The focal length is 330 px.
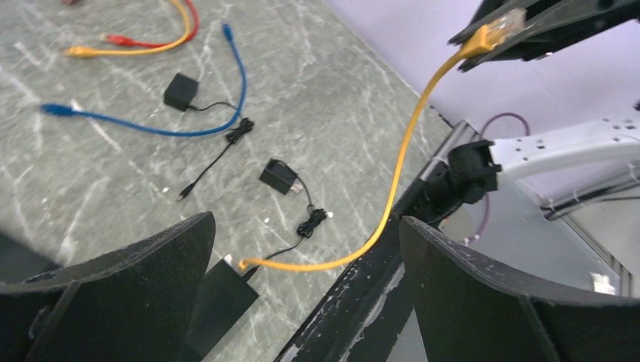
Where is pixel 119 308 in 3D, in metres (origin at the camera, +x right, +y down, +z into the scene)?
(-0.050, 0.031, 0.080)

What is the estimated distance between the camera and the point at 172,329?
0.359 ft

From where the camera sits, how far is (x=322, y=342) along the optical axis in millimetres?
428

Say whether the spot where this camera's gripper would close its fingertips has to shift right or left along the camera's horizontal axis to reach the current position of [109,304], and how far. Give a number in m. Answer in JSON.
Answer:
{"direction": "left", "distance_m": 0.044}

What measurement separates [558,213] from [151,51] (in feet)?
2.99

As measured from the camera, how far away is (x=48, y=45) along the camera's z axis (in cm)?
45.7

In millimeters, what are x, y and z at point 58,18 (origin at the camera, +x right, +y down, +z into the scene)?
(-390, -246, 482)

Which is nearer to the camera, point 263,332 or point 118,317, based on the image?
point 118,317

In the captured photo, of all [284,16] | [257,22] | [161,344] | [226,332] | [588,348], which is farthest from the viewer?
[284,16]

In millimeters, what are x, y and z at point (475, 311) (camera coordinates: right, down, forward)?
(38, 31, 78)

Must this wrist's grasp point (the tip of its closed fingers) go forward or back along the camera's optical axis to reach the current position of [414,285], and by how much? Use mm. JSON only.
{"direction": "back", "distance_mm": 23}

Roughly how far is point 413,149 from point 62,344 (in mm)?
677

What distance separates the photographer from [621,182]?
653mm

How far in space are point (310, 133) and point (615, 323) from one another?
1.823 ft

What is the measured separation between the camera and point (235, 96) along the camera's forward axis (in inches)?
21.78

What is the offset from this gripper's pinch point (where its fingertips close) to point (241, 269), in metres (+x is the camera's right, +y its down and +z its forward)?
(-0.097, 0.096, 0.279)

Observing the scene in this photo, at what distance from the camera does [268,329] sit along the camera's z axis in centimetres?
40.9

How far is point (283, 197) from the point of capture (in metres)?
0.50

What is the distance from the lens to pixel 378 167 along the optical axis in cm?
61.8

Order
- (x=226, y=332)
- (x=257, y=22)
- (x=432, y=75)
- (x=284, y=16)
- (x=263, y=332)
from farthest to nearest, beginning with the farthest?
(x=432, y=75) → (x=284, y=16) → (x=257, y=22) → (x=263, y=332) → (x=226, y=332)

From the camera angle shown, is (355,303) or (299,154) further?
(299,154)

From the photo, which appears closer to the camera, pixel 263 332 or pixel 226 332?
pixel 226 332

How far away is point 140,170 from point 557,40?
18.23 inches

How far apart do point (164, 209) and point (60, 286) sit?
0.39 metres

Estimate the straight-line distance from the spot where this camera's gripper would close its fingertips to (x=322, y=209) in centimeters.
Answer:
36.2

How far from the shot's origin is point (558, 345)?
2.17 inches

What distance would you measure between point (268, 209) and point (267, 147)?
10.9cm
